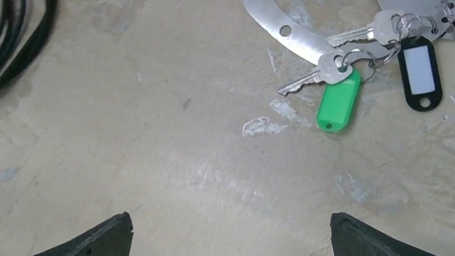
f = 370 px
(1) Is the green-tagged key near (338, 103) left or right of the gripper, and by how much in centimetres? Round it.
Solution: Right by 7 centimetres.
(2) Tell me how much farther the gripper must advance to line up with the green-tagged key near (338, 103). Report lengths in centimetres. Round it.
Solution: Approx. 11 centimetres.
